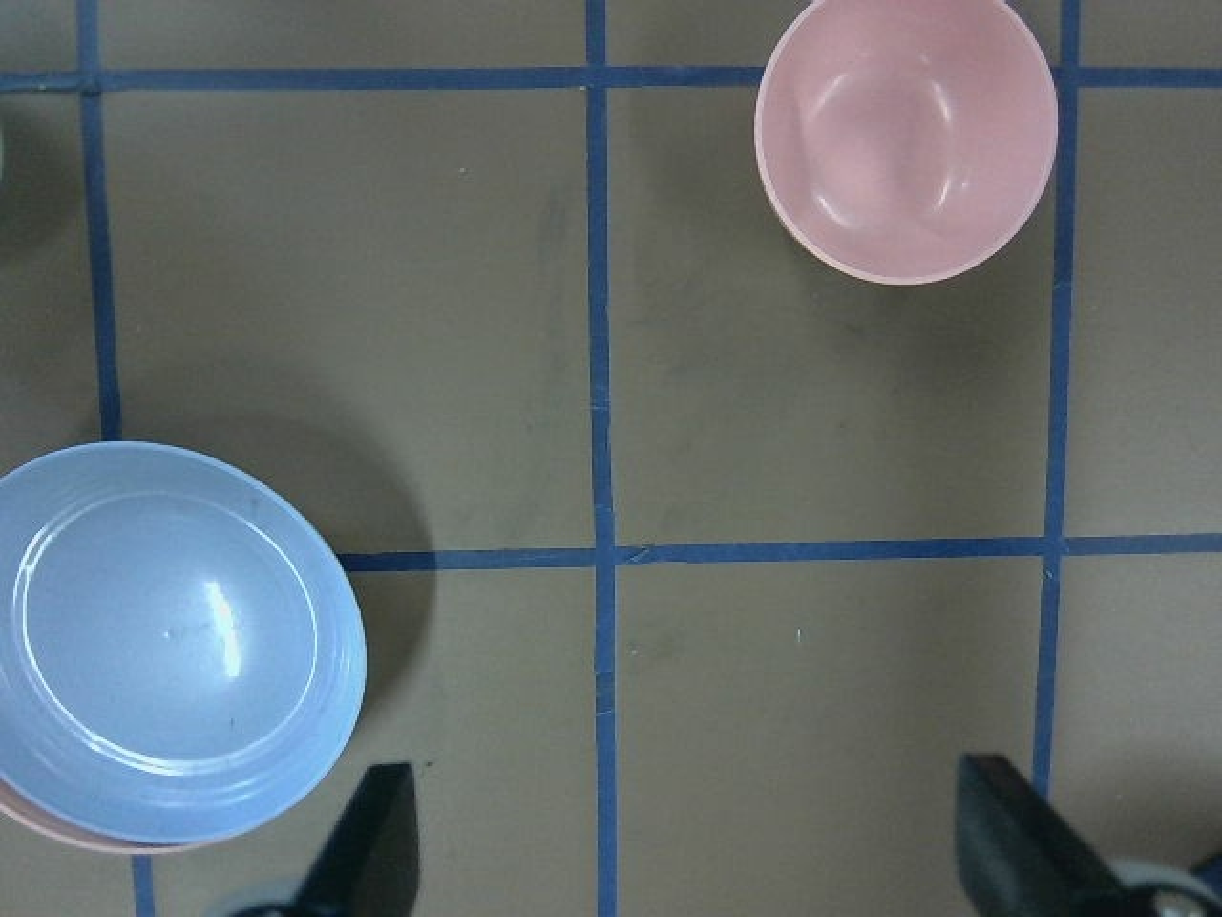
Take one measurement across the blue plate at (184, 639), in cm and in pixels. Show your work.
Real span ≈ 19.8 cm
Opposite edges: (182, 449), (182, 841)
Span in the image = 841 − 449 = 392 px
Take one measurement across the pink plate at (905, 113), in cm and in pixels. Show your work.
Real span ≈ 13.7 cm
Opposite edges: (757, 142), (1054, 142)
Span in the image = 1054 − 757 = 297 px
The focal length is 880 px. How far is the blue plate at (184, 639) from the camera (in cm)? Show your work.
Depth = focal length × real span ÷ span in the image = 880 × 19.8 ÷ 392 = 44.4 cm
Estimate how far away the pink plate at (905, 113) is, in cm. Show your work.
Depth = focal length × real span ÷ span in the image = 880 × 13.7 ÷ 297 = 40.6 cm
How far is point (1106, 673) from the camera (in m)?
0.483
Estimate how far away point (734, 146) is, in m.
0.446
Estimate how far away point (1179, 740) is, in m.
0.489
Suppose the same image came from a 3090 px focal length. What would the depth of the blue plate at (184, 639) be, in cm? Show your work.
Depth = focal length × real span ÷ span in the image = 3090 × 19.8 ÷ 392 = 156.1 cm
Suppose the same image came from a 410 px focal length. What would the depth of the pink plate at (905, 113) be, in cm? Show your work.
Depth = focal length × real span ÷ span in the image = 410 × 13.7 ÷ 297 = 18.9 cm
